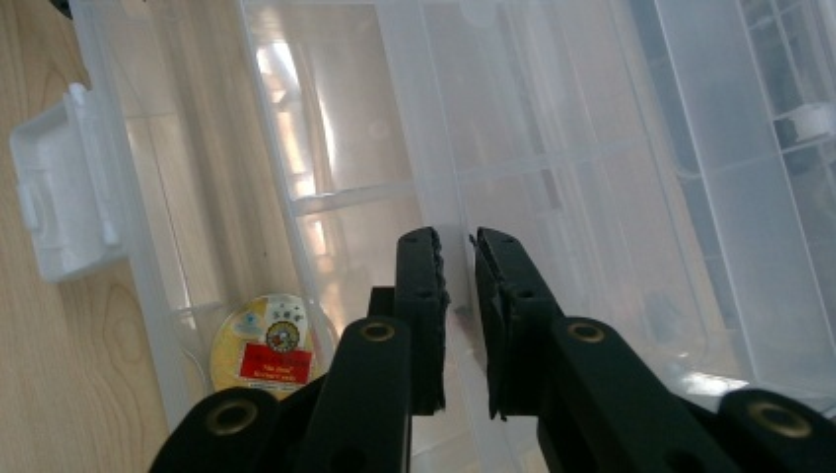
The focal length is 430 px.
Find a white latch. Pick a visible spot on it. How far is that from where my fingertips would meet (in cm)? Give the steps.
Where the fingertips would meet: at (451, 261), depth ≈ 11.2 cm
White latch: at (60, 150), depth ≈ 17.6 cm
Forward = object depth - fingertip depth = 17.6 - 11.2 = 6.4 cm
Right of the fingertips ≈ -15.7 cm
Down from the fingertips ≈ -4.2 cm
Straight-line distance = √(forward² + right² + down²) = √(6.4² + (-15.7)² + (-4.2)²) = 17.5 cm
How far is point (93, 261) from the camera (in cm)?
16.2
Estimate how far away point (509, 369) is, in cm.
7.8
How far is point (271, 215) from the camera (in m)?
0.270
